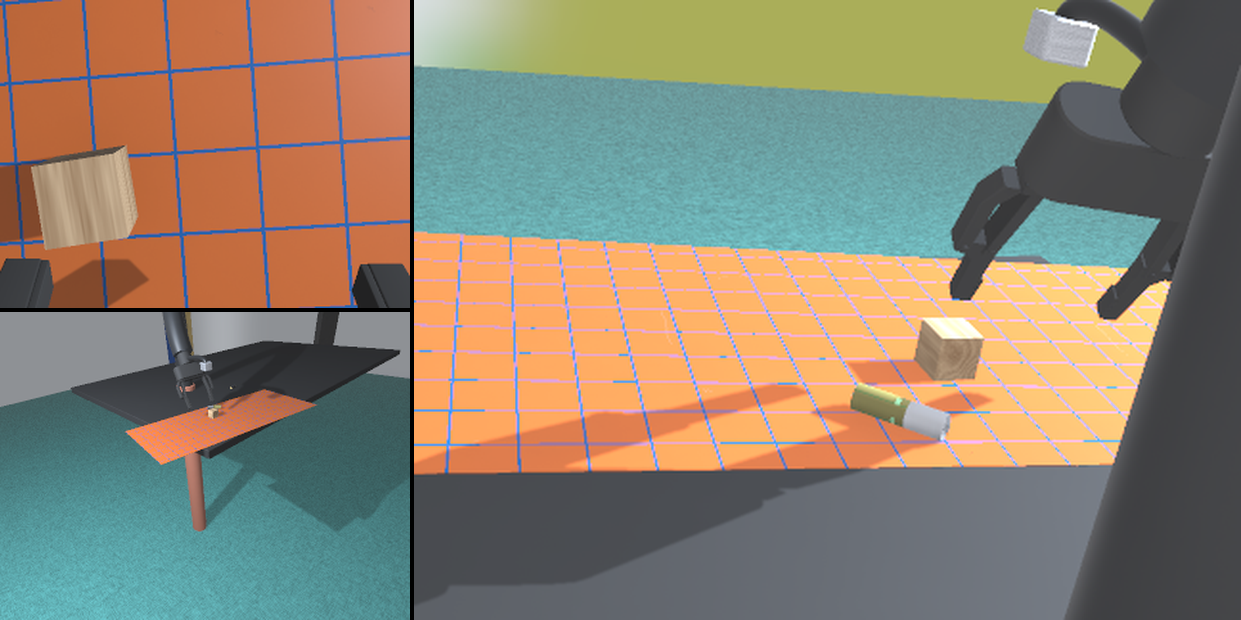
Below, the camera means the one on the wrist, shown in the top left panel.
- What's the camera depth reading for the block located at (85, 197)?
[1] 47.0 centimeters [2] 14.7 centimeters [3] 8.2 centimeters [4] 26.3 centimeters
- [2]
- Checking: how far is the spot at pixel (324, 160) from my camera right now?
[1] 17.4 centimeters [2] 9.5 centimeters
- [1]
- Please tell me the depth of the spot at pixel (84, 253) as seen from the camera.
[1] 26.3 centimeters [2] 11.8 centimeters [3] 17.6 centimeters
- [3]
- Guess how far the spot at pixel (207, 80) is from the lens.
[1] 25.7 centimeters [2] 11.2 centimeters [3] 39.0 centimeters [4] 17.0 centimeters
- [4]
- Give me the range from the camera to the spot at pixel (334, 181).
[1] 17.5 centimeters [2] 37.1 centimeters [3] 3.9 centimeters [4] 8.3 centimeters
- [1]
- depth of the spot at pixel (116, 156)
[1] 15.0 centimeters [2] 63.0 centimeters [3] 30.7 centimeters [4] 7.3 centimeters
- [1]
